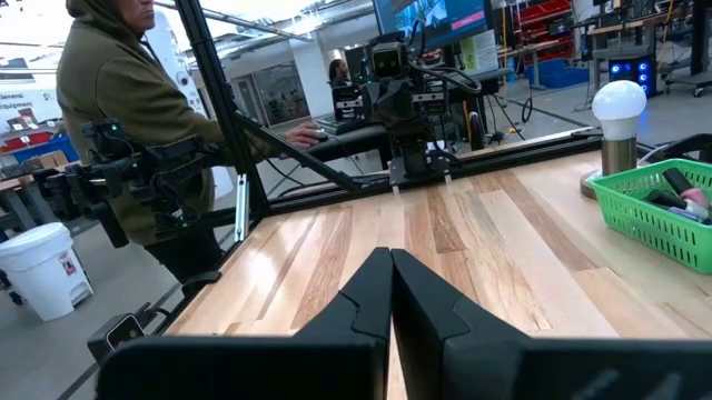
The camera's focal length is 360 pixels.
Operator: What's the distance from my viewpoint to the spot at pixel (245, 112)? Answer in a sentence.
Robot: It's roughly 0.764 meters from the lens.
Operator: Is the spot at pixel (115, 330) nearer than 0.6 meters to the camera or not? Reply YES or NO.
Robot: YES
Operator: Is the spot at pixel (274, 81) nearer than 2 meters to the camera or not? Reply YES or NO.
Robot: NO
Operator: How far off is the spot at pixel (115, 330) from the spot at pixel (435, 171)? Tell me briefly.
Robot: 0.582 meters
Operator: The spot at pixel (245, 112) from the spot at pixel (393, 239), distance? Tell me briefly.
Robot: Around 0.437 meters, point to point.
